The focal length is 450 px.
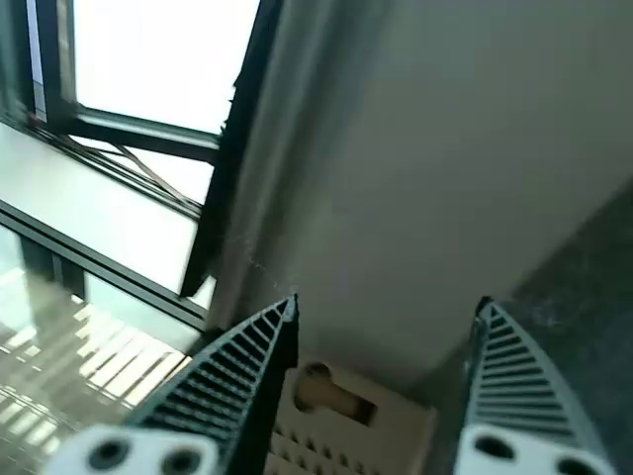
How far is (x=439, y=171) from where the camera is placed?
355mm

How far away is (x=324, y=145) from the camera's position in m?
0.359

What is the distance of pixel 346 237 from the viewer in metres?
0.417

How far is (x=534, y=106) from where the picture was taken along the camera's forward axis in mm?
306

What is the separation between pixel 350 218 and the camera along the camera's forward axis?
40.2 cm

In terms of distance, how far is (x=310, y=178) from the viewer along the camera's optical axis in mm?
379

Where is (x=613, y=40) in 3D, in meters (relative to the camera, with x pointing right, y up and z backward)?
(0.178, 0.119, -0.266)

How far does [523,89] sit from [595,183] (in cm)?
8.4

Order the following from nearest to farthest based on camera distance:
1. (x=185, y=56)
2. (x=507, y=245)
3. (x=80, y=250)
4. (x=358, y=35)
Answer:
(x=358, y=35), (x=507, y=245), (x=185, y=56), (x=80, y=250)

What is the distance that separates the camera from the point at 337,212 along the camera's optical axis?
0.402 metres

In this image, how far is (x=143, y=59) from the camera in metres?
0.643

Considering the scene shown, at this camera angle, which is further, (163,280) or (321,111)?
(163,280)

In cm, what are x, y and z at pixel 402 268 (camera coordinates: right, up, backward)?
(8.0, -2.9, -42.1)

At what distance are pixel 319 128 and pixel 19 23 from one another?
578 mm

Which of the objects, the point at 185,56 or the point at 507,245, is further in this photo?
the point at 185,56

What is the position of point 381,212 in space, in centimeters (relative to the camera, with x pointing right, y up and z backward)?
(5.7, 2.3, -39.2)

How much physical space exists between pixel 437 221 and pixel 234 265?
204 millimetres

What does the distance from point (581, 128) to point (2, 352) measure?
850 mm

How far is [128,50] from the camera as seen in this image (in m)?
0.645

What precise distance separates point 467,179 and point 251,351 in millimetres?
289

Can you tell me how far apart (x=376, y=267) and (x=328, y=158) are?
122 millimetres

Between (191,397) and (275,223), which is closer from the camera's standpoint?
(191,397)

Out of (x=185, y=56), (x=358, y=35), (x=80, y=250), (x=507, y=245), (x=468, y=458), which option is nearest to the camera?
(x=468, y=458)
